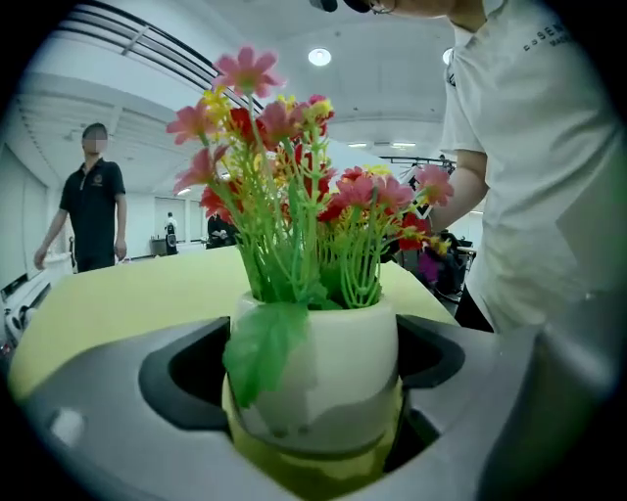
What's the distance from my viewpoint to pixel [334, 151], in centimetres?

Pixel [334, 151] sits about 383.0 centimetres away.

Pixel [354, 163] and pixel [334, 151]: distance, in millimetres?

~720 millimetres

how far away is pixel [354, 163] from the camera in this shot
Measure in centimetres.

Approximately 369.2 centimetres.

